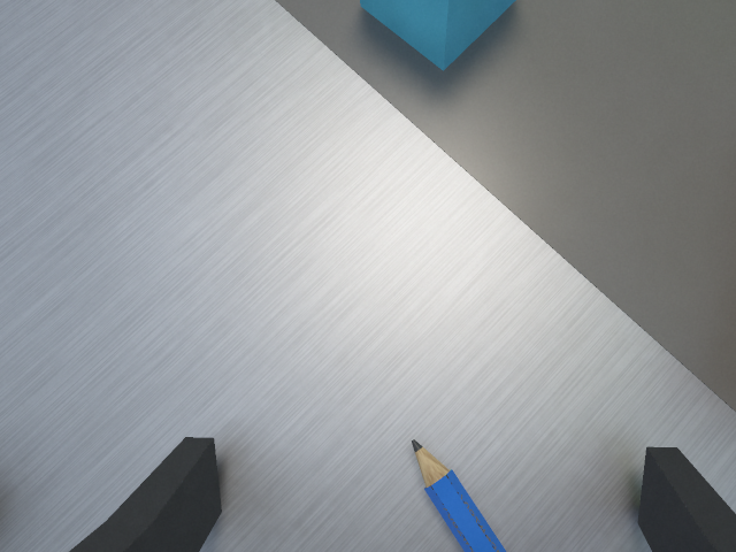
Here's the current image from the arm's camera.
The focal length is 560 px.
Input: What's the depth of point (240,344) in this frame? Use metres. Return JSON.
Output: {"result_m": 0.151}
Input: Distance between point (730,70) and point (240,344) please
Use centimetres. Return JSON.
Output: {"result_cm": 16.3}
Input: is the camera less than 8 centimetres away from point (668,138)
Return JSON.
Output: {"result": false}
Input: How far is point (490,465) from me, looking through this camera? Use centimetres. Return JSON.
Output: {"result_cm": 13.7}
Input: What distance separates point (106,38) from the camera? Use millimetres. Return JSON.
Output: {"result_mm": 180}
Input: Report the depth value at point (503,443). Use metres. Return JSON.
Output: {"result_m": 0.138}
